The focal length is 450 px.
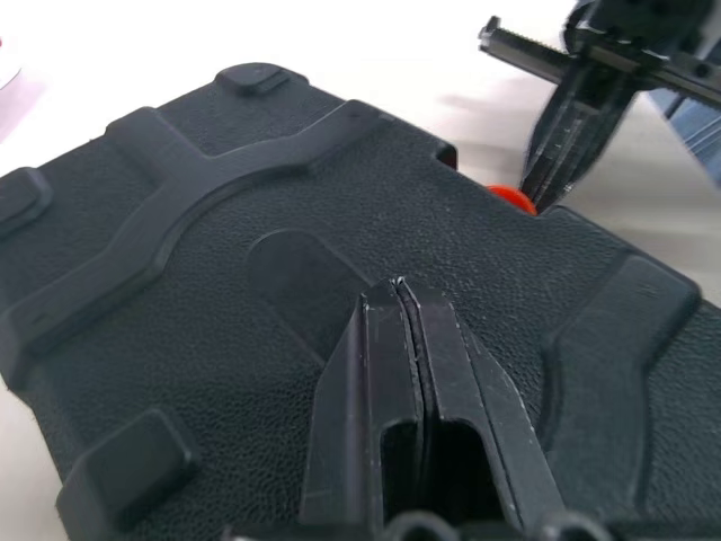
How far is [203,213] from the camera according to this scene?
116 millimetres

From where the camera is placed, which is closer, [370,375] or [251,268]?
[370,375]

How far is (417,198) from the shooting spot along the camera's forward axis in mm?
118

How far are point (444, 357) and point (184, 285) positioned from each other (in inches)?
2.66

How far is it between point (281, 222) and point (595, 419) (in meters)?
0.083

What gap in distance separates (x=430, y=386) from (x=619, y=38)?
162 millimetres

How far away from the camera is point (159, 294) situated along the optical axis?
0.341 ft

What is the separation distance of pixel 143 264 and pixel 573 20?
17.3 cm

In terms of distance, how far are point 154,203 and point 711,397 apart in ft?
0.442

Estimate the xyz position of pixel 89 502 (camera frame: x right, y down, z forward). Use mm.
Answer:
(-46, 39, 74)

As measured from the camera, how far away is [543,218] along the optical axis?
0.366ft

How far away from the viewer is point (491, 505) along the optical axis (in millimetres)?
52

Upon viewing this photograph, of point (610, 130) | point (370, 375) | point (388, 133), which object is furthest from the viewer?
point (610, 130)

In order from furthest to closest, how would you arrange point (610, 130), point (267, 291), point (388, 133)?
point (610, 130) → point (388, 133) → point (267, 291)

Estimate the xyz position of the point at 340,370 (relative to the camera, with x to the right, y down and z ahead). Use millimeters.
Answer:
(-3, 16, 71)

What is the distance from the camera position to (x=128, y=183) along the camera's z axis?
12.5 centimetres

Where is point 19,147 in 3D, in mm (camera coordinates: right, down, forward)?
(-177, -65, 227)

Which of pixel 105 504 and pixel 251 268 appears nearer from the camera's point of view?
pixel 105 504

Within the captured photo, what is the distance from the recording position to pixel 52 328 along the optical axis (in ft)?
0.320

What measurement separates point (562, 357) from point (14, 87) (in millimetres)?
331

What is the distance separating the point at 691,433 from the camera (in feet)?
0.271

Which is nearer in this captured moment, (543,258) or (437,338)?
(437,338)

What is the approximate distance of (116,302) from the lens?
10.2cm
